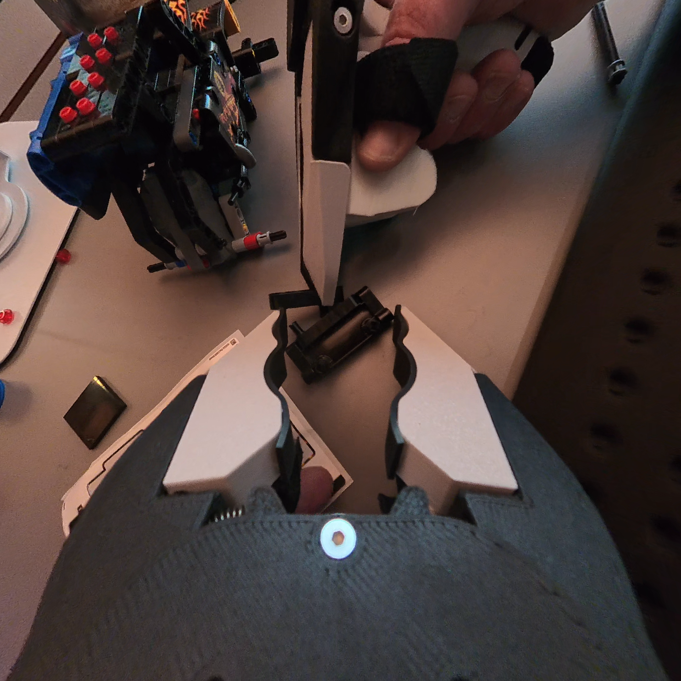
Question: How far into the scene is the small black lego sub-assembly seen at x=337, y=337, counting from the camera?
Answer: ~5.9 inches

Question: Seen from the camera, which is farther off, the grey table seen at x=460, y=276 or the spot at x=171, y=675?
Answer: The grey table seen at x=460, y=276

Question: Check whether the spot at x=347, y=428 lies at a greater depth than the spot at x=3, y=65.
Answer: No

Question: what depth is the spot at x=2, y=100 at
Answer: ~11.7 inches

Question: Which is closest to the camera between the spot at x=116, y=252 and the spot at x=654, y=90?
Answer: The spot at x=654, y=90

